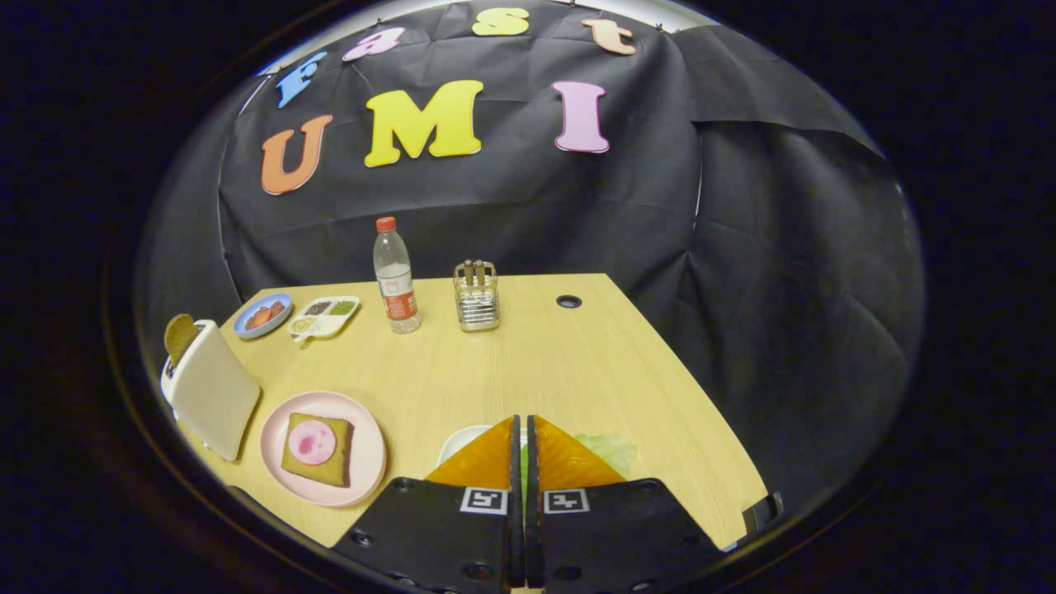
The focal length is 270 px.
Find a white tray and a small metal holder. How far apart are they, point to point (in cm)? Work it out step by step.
White tray: at (327, 324), depth ≈ 43.2 cm
Small metal holder: at (474, 283), depth ≈ 43.3 cm
Gap in the image plane ≈ 35.1 cm
Depth gap = 43.3 - 43.2 = 0.1 cm
Total distance = √(gap in the image plane² + depth gap²) = √(35.1² + 0.1²) = 35.1 cm
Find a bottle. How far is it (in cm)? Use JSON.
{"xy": [390, 250], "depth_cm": 37.9}
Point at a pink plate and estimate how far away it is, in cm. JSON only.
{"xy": [332, 405], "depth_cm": 25.6}
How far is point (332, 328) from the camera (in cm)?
42.6
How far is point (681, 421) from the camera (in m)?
0.284
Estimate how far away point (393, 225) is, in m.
0.370
